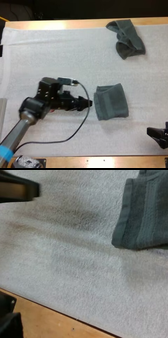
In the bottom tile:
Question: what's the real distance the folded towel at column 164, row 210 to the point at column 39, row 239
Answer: 30.4 cm

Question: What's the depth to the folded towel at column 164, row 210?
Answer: 39.6 cm

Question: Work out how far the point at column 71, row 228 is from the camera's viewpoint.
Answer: 54.3 cm

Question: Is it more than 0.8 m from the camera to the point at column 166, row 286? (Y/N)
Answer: N

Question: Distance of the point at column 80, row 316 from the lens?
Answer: 48.1 cm

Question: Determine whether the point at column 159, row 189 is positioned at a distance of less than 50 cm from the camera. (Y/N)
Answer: Y

